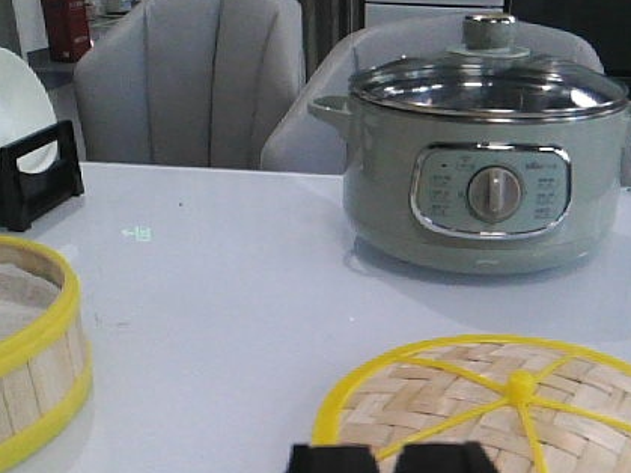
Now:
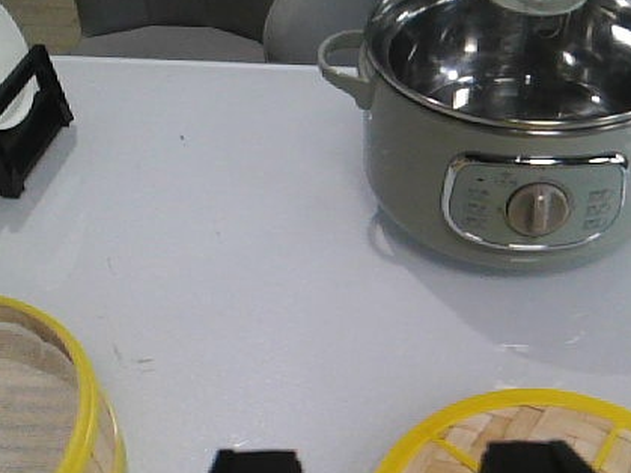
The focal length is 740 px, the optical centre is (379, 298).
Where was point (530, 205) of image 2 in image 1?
[487, 186]
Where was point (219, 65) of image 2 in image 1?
[218, 171]
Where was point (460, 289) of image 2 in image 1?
[427, 292]
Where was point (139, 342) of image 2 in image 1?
[120, 315]
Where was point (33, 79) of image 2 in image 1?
[57, 144]
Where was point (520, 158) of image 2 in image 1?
[478, 145]
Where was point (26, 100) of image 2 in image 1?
[47, 159]
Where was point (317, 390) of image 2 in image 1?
[288, 347]
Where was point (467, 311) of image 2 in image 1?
[434, 304]
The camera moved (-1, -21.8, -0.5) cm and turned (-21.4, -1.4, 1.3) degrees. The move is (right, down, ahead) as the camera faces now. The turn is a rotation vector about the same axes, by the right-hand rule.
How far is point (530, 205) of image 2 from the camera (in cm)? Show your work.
Match in image 1: (487, 186)
Lens distortion: small
With the camera's turn undone = (487, 186) rotated by (21.4, 1.4, -1.3) degrees = (516, -134)
Parallax in y = -134 − 205 = -339 px
Pixels from centre = -134 − 298 = -432 px
Depth = (focal length × move down − pixels from centre × move ahead) ÷ parallax = (740 × (-21.8) − (-432) × (-0.5)) ÷ (-339) = (-16132 − 216) ÷ (-339) = -16348 ÷ (-339) = 48.2 cm
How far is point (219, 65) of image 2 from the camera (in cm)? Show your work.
Match in image 1: (218, 171)
Lens distortion: small
With the camera's turn undone = (218, 171) rotated by (21.4, 1.4, -1.3) degrees = (208, -143)
Parallax in y = -143 − 65 = -208 px
Pixels from centre = -143 − 298 = -441 px
Depth = (focal length × move down − pixels from centre × move ahead) ÷ parallax = (740 × (-21.8) − (-441) × (-0.5)) ÷ (-208) = (-16132 − 220.5) ÷ (-208) = -16352.5 ÷ (-208) = 78.6 cm
